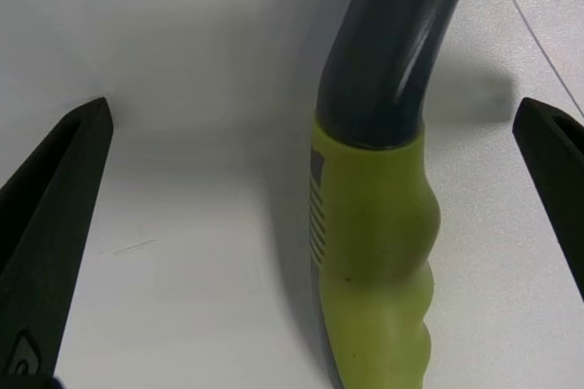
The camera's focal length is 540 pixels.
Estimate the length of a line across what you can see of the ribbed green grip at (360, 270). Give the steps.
Actual size ≈ 2.7 cm
Opposite edges: (316, 270), (431, 270)
Apparent size = 431 - 316 = 115 px
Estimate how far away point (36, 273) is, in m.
0.080
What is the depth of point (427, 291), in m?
0.126
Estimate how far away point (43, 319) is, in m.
0.081
